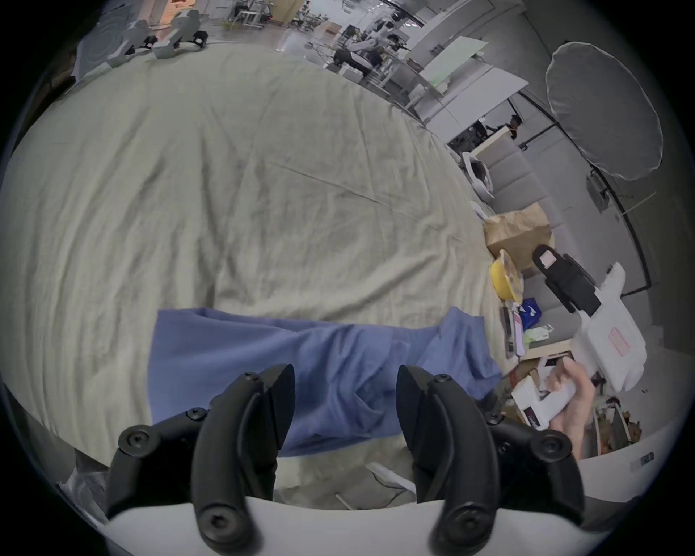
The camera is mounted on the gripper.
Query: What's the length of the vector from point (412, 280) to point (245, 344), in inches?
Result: 9.6 in.
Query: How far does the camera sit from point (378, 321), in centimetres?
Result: 24.2 cm.
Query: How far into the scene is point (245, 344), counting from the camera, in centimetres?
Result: 14.6 cm.
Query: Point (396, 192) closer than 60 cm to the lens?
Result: Yes.
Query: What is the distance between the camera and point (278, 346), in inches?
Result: 6.2 in.
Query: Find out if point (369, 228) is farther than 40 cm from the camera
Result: No.
